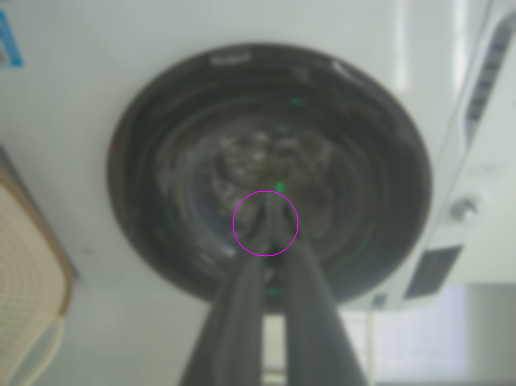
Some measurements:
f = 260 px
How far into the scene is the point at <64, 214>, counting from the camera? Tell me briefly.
It's 53.7cm away.
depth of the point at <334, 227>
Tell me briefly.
Maybe 47.8cm.
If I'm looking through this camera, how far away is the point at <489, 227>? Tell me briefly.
Somewhere near 50.3cm.
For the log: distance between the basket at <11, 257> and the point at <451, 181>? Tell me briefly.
~71.6cm
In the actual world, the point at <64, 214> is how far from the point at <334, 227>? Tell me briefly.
approx 52.1cm
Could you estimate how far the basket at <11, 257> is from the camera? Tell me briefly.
Depth: 43.7cm.
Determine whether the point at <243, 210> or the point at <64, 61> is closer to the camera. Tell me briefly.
The point at <64, 61>, by the look of it.
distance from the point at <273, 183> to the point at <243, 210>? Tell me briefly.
About 9.1cm.
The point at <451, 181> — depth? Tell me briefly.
That's 39.6cm.
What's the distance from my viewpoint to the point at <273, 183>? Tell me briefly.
48.1cm or so.
